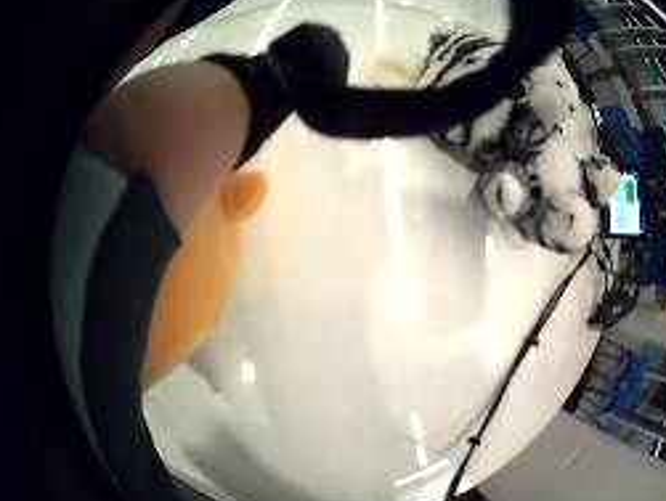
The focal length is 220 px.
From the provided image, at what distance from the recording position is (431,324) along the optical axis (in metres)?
0.147

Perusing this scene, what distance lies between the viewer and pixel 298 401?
14.9 cm

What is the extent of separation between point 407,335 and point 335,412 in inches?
3.53

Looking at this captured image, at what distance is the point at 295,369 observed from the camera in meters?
0.150

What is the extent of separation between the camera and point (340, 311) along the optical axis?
151 mm

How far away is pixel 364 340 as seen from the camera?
14.9 centimetres

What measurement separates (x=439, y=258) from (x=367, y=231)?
0.058 m

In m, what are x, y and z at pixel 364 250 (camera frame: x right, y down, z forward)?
(0.022, 0.000, 0.152)

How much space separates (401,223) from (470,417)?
20.4cm

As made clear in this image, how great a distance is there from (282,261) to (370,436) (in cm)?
16.7

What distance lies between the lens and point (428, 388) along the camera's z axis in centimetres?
14.4

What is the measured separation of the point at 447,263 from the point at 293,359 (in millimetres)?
138

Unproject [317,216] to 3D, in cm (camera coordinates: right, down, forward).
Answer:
(-1.2, -2.4, 15.5)

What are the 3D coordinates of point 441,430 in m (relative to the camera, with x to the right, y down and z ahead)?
(0.091, 0.176, 0.141)

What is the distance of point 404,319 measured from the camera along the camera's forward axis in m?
0.148

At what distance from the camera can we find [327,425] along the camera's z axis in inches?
5.78

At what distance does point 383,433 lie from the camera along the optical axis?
0.144 meters

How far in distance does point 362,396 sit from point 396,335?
0.059m
